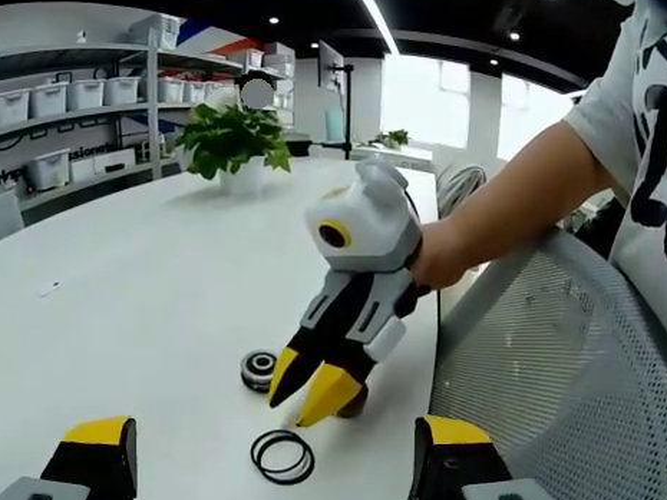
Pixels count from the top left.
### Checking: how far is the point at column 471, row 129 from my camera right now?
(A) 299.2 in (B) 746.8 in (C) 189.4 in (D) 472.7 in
(C) 189.4 in

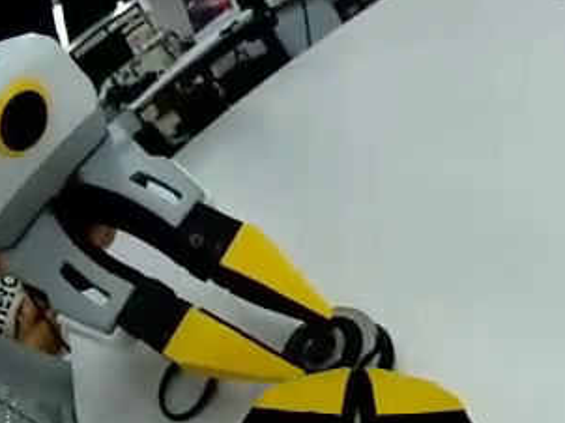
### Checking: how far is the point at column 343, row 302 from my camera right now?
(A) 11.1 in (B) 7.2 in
(B) 7.2 in

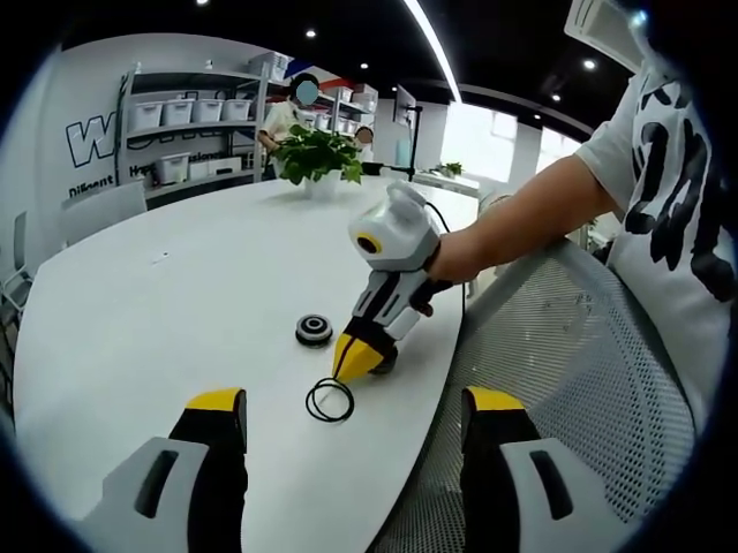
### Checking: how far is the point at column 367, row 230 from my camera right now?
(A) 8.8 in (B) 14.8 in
(A) 8.8 in

